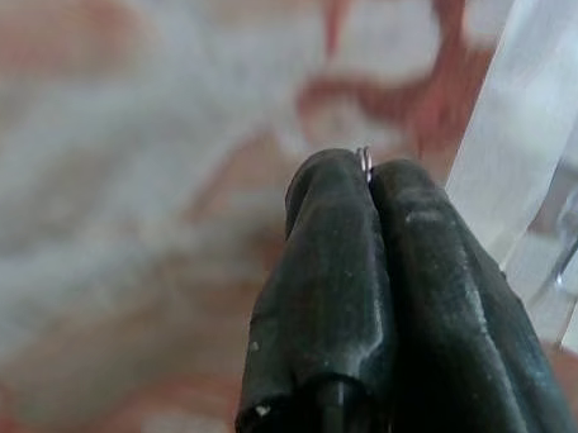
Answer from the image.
Prompt: As seen in the photo, which lies farther from the camera: the spot at <147, 257> or the taped hook at pixel <573, 253>?
Response: the taped hook at pixel <573, 253>

Prompt: Tell which is farther away: the spot at <311, 165> or the spot at <217, 184>.
Response: the spot at <217, 184>

Prompt: What's the camera's distance to the spot at <165, 171>?
Response: 12.2 centimetres

Prompt: Looking at this photo, what's the depth of the spot at <34, 291>?
Response: 12.0 centimetres

Prompt: The spot at <147, 257> from the spot at <217, 184>, distance?
Response: 2.4 centimetres

